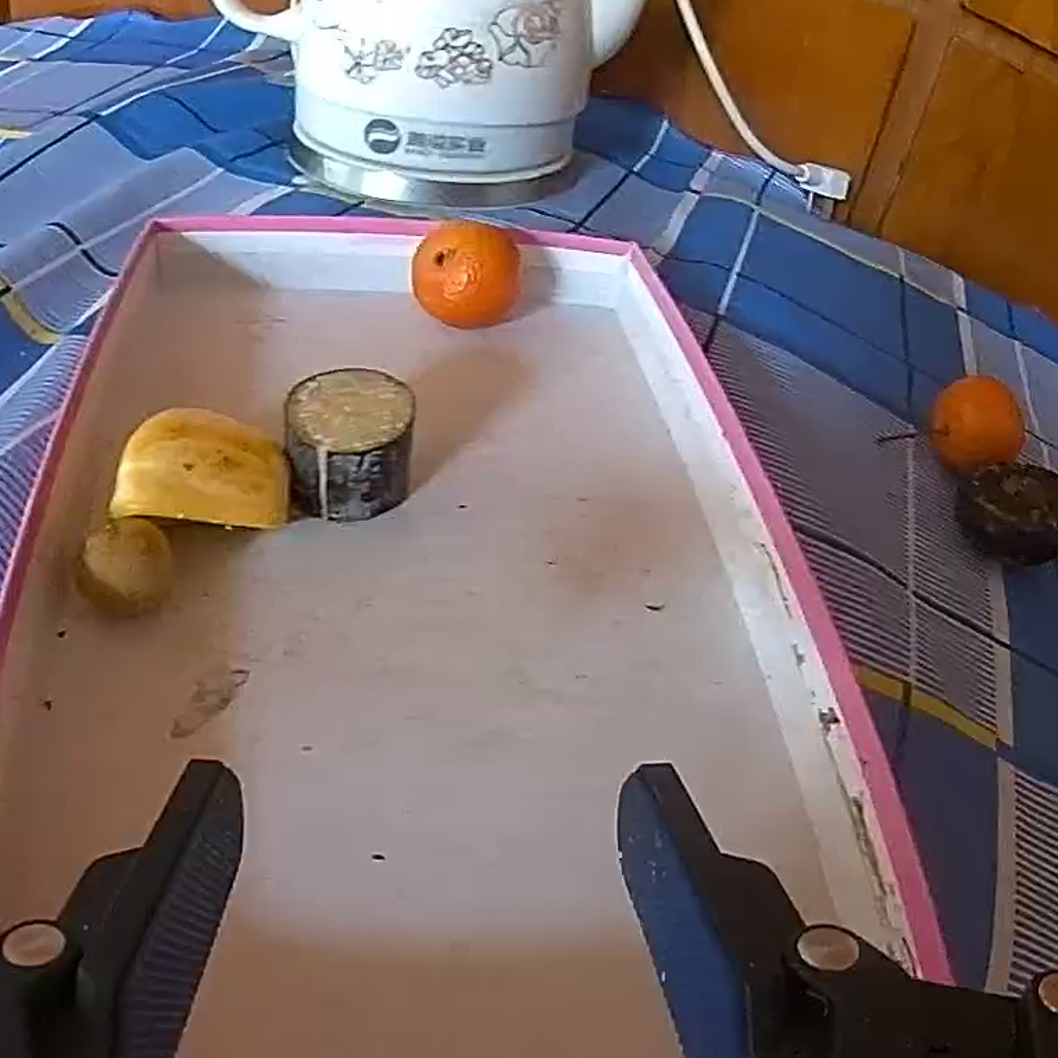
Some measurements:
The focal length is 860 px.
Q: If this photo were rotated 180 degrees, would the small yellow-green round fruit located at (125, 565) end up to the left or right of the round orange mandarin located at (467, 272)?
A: Right.
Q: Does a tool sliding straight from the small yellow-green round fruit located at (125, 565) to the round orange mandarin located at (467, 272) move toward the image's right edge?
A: Yes.
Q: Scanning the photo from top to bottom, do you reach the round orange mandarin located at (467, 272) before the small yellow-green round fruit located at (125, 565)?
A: Yes.
